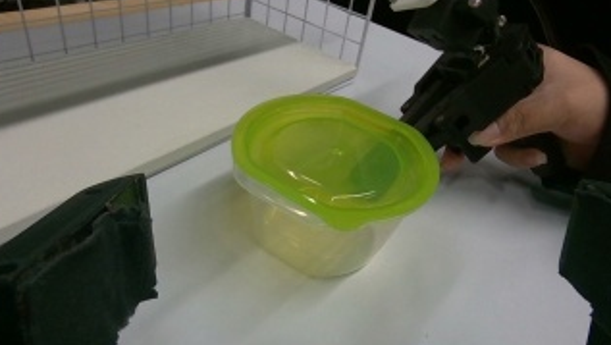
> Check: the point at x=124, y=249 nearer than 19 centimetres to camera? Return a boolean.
true
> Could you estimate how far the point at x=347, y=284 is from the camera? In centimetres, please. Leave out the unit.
22.3
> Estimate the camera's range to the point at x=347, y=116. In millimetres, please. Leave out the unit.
245
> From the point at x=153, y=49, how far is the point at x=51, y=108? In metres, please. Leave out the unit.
0.120
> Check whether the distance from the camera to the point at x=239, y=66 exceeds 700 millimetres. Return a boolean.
false
